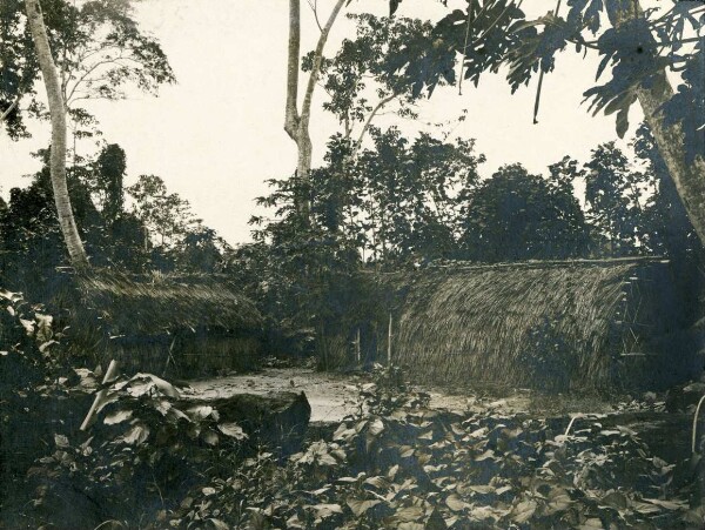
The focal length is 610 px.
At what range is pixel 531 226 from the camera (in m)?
14.3

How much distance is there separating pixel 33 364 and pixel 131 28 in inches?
494

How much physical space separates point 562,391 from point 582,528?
6814 millimetres

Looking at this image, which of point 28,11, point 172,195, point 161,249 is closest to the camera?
point 28,11

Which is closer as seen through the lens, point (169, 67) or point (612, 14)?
point (612, 14)

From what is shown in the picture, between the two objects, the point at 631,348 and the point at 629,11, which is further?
the point at 631,348

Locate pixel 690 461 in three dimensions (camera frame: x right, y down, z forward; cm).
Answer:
(113, 66, 203)

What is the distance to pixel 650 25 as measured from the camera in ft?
7.51

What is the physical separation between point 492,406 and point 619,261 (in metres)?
6.75

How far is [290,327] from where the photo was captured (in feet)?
36.3

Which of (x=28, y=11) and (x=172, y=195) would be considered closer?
(x=28, y=11)

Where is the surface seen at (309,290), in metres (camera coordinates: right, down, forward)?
(-0.72, 0.43, 10.14)

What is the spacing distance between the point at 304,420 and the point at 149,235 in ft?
68.4

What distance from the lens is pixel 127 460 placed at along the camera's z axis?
9.29 feet

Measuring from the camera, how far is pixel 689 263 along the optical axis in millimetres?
7824

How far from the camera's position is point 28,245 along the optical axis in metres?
8.20

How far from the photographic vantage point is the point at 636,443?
2385 millimetres

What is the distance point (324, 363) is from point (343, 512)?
7588mm

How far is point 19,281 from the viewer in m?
5.20

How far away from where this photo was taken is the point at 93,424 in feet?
9.65

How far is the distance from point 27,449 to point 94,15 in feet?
44.8

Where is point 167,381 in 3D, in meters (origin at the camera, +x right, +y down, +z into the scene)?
(-0.83, 0.52, 2.71)

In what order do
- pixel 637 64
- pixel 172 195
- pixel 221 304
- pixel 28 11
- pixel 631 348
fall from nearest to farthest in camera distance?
1. pixel 637 64
2. pixel 631 348
3. pixel 28 11
4. pixel 221 304
5. pixel 172 195
